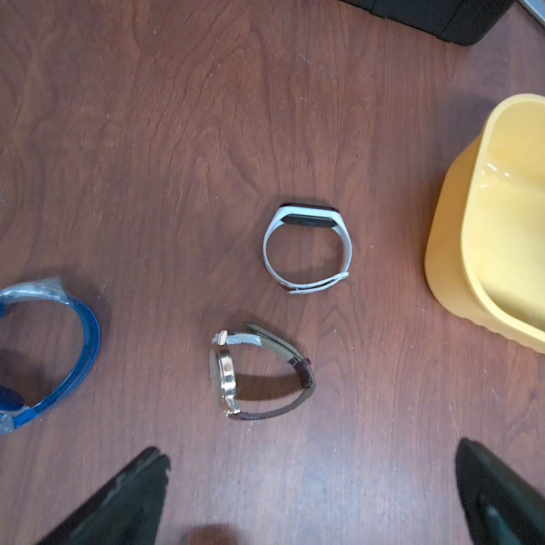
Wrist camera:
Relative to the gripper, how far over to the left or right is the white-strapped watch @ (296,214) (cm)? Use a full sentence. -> The TCP must translate sideways to align with the white-strapped watch @ (296,214), by 1.5 centimeters left.
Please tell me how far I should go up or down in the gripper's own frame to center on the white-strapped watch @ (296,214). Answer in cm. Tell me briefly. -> Go 2.6 centimeters up.
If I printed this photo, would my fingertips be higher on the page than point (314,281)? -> No.
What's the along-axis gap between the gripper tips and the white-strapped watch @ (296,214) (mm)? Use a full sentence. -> Counting only the direction the gripper points, the white-strapped watch @ (296,214) is ahead of the jaw tips by 155 millimeters.
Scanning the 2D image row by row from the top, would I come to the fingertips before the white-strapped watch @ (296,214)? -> No.
